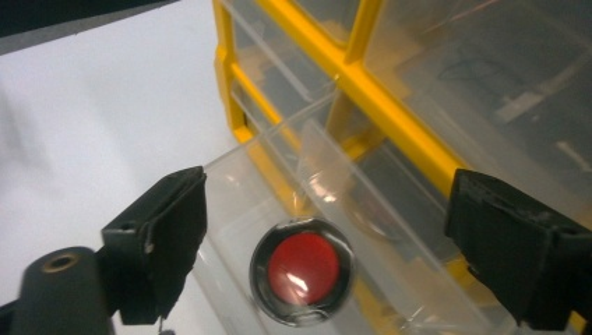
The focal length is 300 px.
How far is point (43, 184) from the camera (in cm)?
32.4
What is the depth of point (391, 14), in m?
0.119
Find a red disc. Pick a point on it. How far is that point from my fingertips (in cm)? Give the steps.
Where the fingertips would meet: at (319, 184), depth ≈ 11.2 cm
Red disc: at (303, 268), depth ≈ 18.0 cm
Forward = object depth − fingertip depth = 18.0 − 11.2 = 6.8 cm
Right of the fingertips ≈ -0.4 cm
Down from the fingertips ≈ 5.4 cm
Distance = √(forward² + right² + down²) = √(6.8² + (-0.4)² + 5.4²) = 8.7 cm
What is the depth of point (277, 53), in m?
0.167
